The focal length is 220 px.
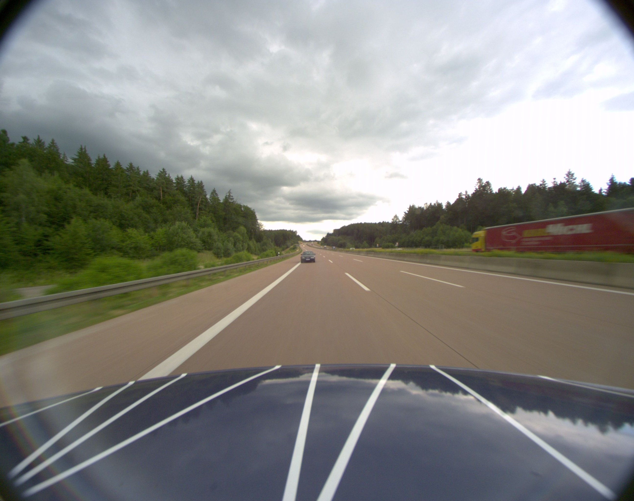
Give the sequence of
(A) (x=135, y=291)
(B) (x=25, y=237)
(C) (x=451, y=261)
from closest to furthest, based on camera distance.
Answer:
1. (A) (x=135, y=291)
2. (C) (x=451, y=261)
3. (B) (x=25, y=237)

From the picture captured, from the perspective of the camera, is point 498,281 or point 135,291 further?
point 498,281

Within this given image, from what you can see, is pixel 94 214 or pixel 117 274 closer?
pixel 117 274

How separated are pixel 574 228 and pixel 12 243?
185 ft

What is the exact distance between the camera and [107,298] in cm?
584

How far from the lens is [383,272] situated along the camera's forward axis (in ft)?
47.7

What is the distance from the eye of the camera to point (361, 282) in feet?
34.8

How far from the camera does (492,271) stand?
41.4 ft

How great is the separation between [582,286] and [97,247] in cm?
4956

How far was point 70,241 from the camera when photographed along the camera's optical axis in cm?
2760

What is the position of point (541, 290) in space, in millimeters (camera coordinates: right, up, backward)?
(7970, -1313, -7936)

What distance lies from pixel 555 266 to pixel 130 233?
5392 centimetres

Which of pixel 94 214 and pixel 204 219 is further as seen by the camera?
pixel 204 219

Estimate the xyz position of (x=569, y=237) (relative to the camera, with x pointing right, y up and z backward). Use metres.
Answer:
(21.47, 1.31, -19.05)

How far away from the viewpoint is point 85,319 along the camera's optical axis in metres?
5.38

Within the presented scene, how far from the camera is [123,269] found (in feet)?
32.3

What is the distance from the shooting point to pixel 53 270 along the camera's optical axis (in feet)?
88.7

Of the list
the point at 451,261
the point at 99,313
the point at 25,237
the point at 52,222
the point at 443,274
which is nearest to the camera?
the point at 99,313

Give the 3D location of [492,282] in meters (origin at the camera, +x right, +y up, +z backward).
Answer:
(7.59, -1.28, -9.73)

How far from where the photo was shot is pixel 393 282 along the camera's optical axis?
34.5 ft

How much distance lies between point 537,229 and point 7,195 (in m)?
63.0

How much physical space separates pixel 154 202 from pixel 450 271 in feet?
243

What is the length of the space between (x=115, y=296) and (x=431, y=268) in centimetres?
1684
